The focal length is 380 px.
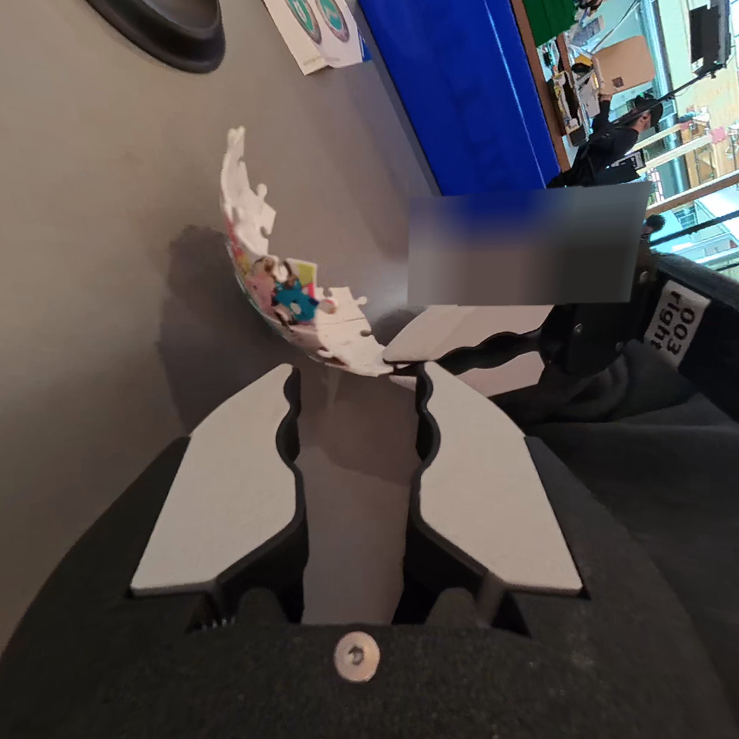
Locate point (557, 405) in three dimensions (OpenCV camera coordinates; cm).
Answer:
(15.8, 3.2, 31.8)

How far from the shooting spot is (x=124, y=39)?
18.1 centimetres

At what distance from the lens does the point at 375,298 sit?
296 mm

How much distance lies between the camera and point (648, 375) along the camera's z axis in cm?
36.2

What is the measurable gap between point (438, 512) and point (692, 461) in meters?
0.272

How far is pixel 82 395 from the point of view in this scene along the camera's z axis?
0.130 metres

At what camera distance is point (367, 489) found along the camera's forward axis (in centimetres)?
23.5

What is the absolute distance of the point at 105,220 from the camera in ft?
0.500

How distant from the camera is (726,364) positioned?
165 mm

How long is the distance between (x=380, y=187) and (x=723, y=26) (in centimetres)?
268.4

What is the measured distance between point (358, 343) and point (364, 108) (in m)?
0.280

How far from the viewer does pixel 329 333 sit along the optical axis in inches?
7.05

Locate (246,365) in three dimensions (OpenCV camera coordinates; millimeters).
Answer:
(-62, -1, 187)

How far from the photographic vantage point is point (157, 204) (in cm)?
17.2

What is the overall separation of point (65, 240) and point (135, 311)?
1.25 inches

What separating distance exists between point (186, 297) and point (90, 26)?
0.390 feet

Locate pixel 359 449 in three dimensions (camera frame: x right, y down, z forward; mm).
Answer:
(-7, 53, 238)

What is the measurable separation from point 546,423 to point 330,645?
0.336 metres
